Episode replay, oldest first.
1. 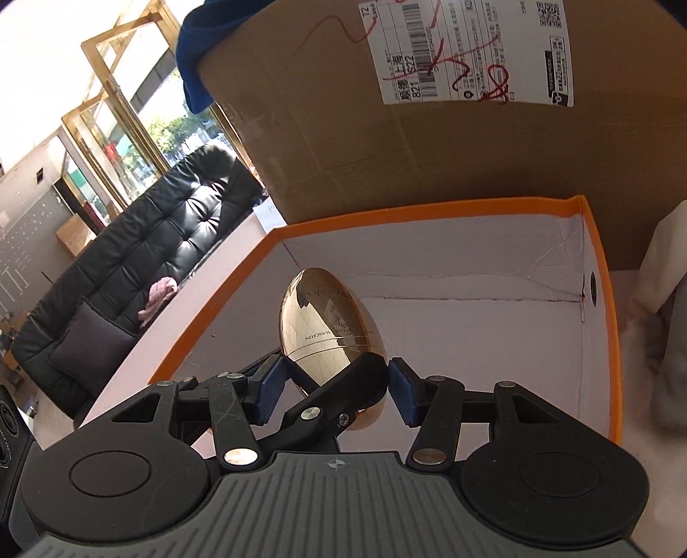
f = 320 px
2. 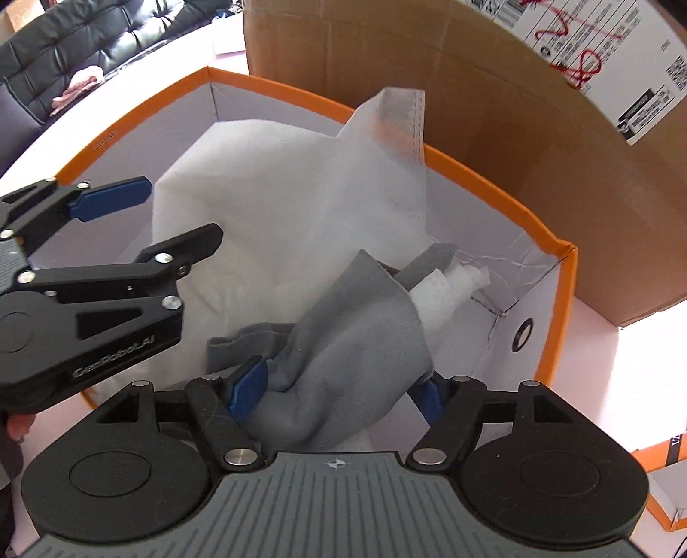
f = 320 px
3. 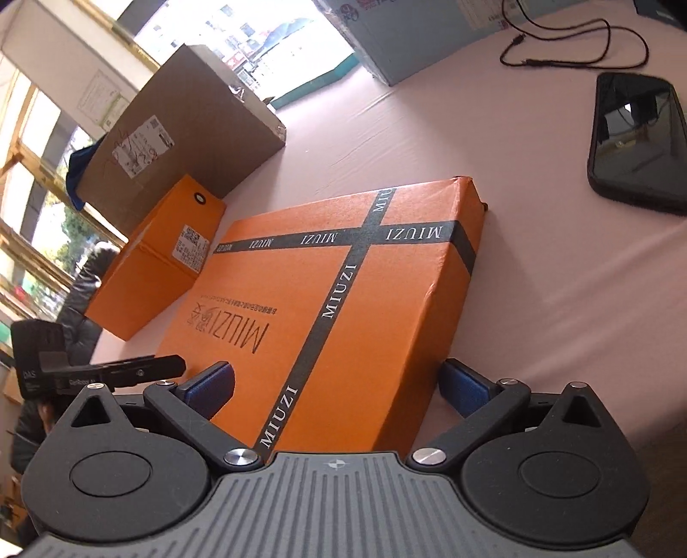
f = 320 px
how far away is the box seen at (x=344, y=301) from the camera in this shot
16.2 centimeters
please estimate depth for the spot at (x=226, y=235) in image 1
182.6 centimeters
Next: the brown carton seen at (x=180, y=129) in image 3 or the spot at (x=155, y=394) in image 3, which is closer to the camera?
the spot at (x=155, y=394) in image 3
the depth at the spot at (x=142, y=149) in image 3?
52.6 centimeters
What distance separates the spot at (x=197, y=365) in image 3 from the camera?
22.2 centimeters
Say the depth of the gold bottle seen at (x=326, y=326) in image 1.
15.1 centimeters
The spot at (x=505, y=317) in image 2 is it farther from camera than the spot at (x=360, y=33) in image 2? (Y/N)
Y
